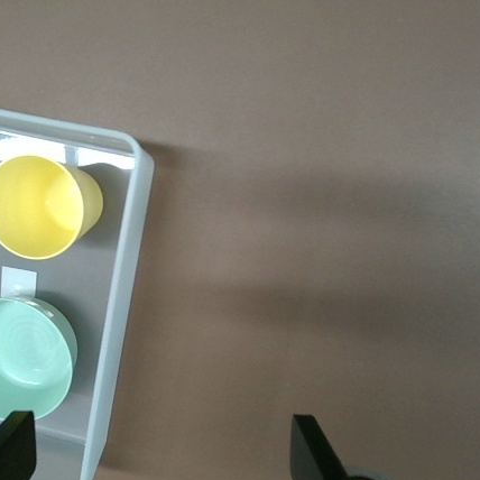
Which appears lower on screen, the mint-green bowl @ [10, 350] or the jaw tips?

The jaw tips are lower in the picture.

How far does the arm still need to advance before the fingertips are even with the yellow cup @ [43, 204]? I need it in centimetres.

Still 22.9 centimetres.

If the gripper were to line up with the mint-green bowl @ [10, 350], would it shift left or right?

I'd say left.

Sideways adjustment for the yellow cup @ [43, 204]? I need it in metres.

Close to 0.122 metres to the left.

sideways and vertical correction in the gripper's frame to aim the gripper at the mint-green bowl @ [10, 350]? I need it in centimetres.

Go 17.2 centimetres to the left and 3.8 centimetres down.

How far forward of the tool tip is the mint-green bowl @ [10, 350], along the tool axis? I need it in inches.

I'd say 10.5 inches.

